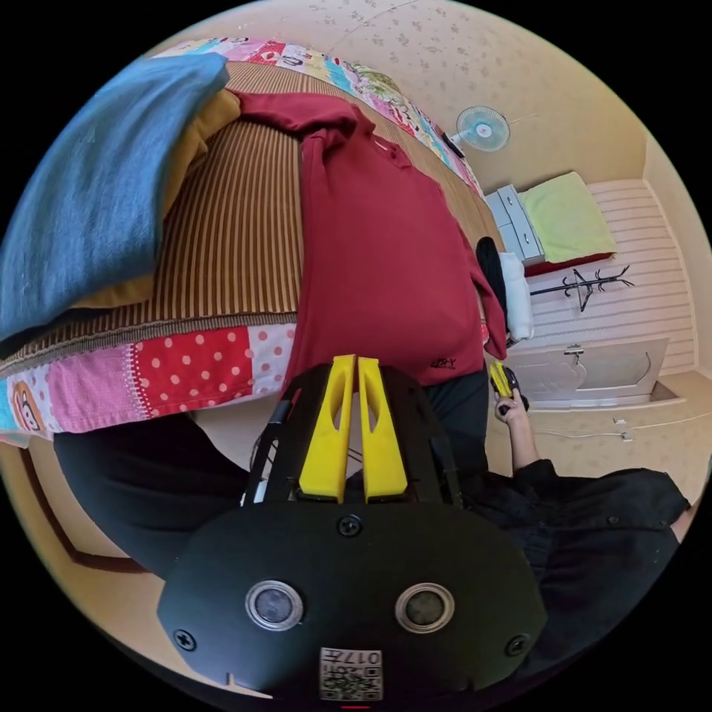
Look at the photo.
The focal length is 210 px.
camera depth of the surface at (x=526, y=313): 25.9 in.
the surface at (x=487, y=209) z-depth: 41.5 in.
the surface at (x=500, y=215) camera range: 68.4 in.
the surface at (x=247, y=196) camera distance: 8.0 in.
the surface at (x=513, y=295) depth: 26.2 in.
the surface at (x=304, y=354) range from camera: 9.7 in.
